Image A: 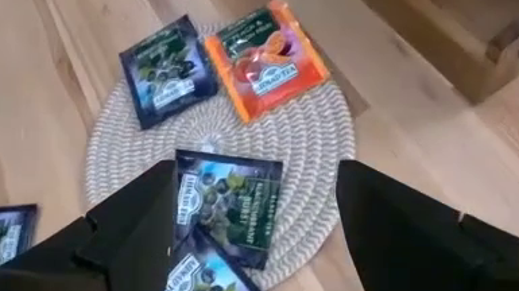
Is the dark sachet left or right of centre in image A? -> left
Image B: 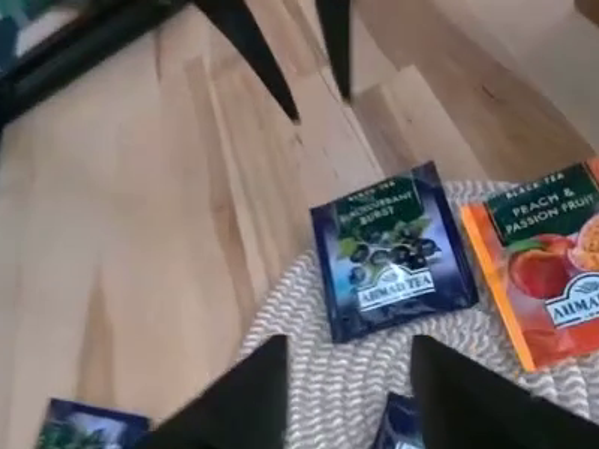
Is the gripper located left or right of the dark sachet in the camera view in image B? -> left
